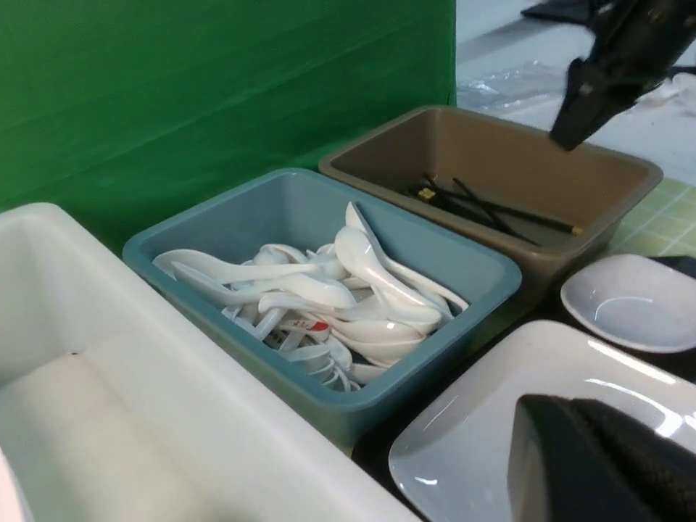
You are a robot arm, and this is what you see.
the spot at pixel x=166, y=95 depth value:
61.5 cm
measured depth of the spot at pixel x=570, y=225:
77.5 cm
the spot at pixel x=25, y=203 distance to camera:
57.0 cm
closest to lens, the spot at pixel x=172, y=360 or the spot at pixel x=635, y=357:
The spot at pixel x=172, y=360
